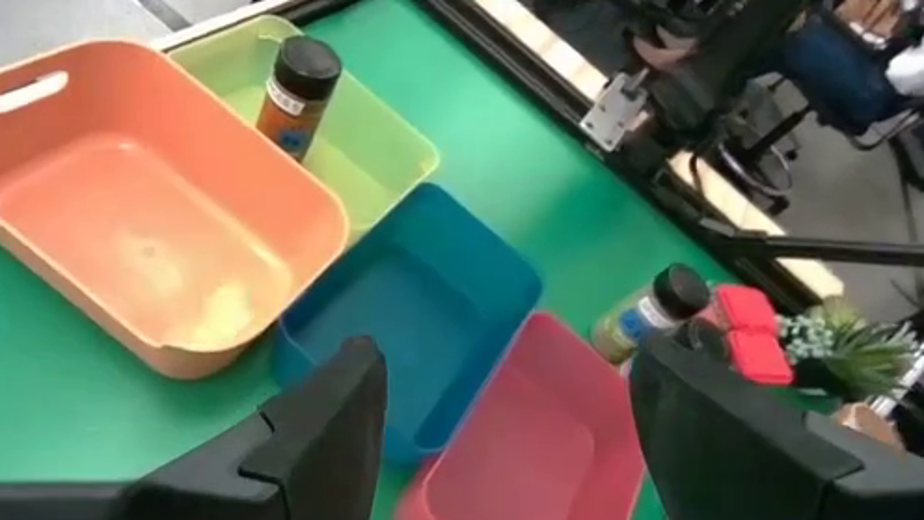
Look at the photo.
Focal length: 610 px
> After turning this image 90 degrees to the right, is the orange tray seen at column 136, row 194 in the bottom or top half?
top
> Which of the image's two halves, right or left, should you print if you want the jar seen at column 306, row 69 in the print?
left
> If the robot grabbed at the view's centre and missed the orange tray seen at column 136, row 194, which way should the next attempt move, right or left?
left
